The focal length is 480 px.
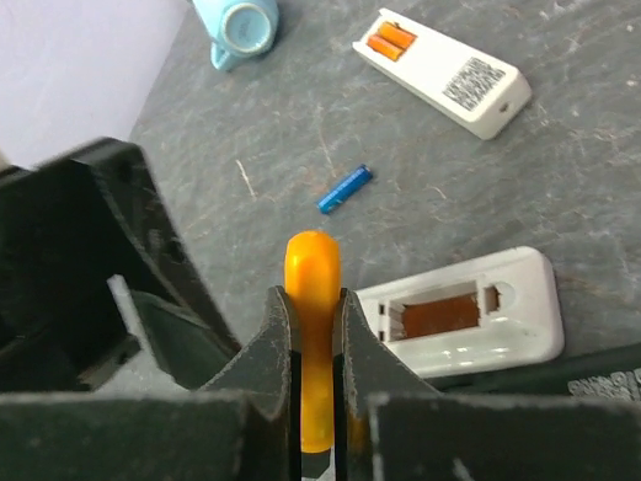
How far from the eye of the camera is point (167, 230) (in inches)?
6.89

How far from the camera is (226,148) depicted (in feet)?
1.550

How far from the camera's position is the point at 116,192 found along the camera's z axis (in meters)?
0.161

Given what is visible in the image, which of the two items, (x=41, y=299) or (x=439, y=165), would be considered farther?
(x=439, y=165)

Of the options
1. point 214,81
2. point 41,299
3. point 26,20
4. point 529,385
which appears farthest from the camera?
point 26,20

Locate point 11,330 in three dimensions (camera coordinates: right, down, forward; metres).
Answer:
(-0.100, 0.029, 0.155)

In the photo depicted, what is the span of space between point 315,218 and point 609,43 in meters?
0.194

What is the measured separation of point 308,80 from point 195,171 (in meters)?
0.162

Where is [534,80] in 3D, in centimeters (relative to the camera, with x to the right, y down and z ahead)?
(11.3, -8.5, 25.3)

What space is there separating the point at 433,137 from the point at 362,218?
2.55 inches

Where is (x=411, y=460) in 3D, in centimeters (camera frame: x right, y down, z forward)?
(0.6, 1.6, 3.4)

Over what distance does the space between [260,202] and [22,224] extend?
24.6cm

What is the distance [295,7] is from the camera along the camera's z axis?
49.5 cm

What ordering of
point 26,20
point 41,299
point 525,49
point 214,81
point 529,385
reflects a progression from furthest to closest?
point 26,20 > point 214,81 > point 525,49 > point 529,385 > point 41,299

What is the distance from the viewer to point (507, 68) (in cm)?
24.1

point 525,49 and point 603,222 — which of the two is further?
point 525,49

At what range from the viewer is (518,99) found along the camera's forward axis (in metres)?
0.244

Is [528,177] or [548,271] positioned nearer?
[548,271]

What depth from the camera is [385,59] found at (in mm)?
318

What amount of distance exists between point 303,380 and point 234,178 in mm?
318

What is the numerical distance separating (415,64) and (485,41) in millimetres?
44

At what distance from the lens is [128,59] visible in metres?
0.780

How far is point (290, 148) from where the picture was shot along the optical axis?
0.391 meters
